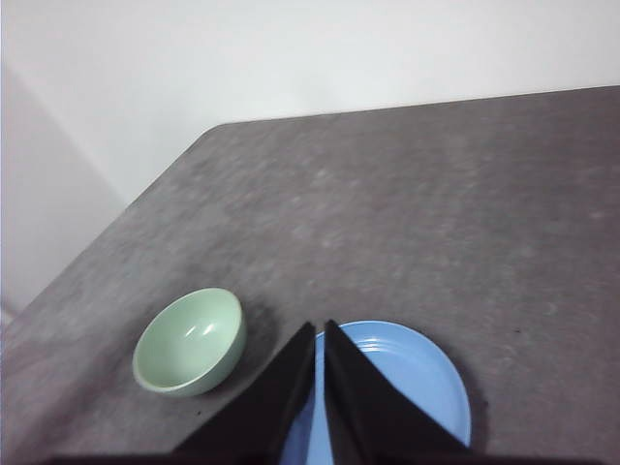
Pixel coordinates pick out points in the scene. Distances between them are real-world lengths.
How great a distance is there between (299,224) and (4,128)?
1030 millimetres

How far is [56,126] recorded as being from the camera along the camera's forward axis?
1.304m

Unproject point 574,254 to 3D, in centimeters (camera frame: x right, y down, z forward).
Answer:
(27.0, 2.4, 46.1)

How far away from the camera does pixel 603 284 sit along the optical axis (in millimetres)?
427

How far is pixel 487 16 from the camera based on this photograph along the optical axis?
0.643 m

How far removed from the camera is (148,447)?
1.565 feet

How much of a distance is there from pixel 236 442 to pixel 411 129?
735 millimetres

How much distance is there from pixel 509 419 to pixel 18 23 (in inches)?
50.99

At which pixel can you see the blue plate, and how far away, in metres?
(418, 383), 0.422 metres

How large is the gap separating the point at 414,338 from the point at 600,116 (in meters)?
0.428

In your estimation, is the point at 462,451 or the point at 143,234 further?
the point at 143,234

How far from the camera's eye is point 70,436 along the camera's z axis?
52.6 centimetres

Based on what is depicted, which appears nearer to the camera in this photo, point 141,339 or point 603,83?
point 141,339

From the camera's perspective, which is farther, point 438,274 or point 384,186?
point 384,186

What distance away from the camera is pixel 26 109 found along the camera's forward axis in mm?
1233

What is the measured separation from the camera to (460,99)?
761 mm

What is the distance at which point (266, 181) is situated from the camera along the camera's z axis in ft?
2.612

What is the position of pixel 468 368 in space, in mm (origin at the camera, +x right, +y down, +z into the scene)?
(142, 130, 415)
